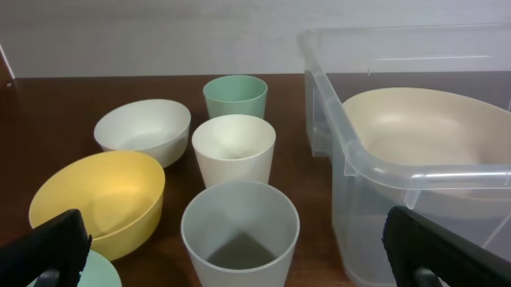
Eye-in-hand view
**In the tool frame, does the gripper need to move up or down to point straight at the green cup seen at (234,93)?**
down

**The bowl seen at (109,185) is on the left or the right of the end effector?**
left

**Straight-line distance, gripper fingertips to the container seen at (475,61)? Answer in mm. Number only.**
437

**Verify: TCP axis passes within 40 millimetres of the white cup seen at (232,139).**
no

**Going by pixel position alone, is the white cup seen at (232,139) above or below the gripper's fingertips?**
above

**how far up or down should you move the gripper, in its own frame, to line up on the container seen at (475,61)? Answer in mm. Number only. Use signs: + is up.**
-40

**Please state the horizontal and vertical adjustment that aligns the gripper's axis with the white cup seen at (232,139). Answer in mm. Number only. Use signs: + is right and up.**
[-7, -97]

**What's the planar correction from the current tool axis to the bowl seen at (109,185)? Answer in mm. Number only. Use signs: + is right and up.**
[-144, -149]

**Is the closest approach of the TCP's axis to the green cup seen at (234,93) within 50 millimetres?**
no

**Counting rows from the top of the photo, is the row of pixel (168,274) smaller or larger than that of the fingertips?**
larger

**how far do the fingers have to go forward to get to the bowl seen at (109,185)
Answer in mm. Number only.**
202

